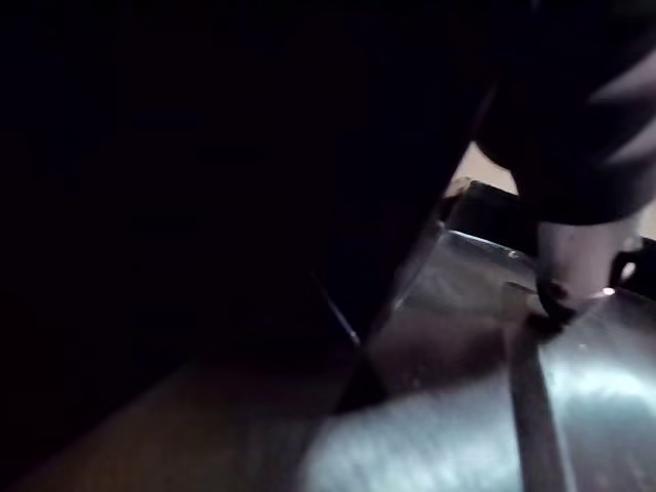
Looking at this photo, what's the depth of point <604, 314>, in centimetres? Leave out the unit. 11.5
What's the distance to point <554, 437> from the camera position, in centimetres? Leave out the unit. 7.8
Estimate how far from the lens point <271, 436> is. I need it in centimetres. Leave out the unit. 7.9
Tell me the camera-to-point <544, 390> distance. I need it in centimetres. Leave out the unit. 8.7
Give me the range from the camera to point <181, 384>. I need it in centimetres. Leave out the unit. 7.9
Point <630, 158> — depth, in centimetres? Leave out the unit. 7.2
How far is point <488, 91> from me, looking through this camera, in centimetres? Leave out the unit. 7.3
